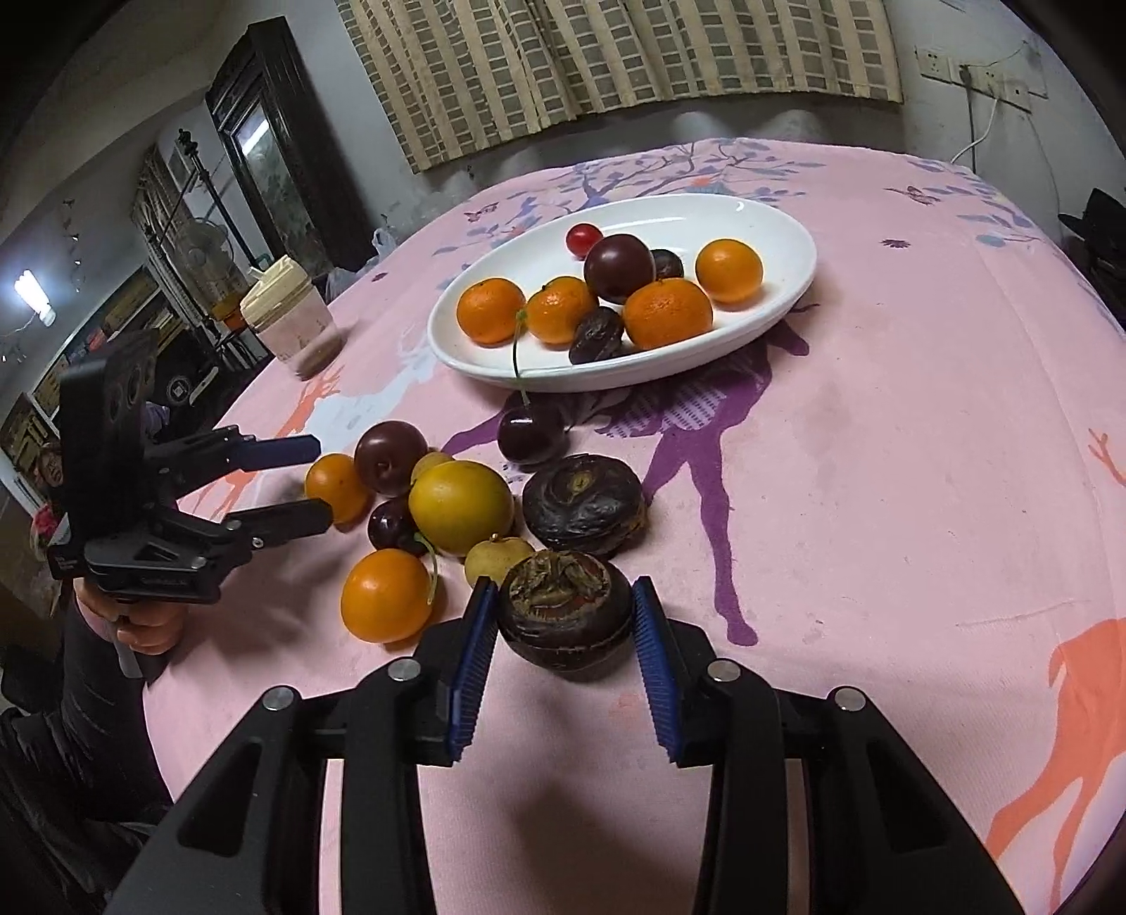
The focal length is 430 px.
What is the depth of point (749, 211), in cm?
25.4
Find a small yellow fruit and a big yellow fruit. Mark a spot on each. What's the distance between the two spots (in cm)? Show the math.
Small yellow fruit: pixel (496, 557), depth ≈ 14.4 cm
Big yellow fruit: pixel (462, 506), depth ≈ 15.4 cm
Difference across the image ≈ 2.2 cm
Depth difference = 15.4 - 14.4 = 1.0 cm
Straight-line distance = √(difference across the image² + depth difference²) = √(2.2² + 1.0²) = 2.4 cm
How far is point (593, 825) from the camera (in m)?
0.094
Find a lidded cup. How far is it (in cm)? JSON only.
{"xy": [292, 321], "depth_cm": 34.5}
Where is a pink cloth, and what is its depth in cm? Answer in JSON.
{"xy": [879, 493], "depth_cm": 12.9}
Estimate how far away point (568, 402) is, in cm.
21.9
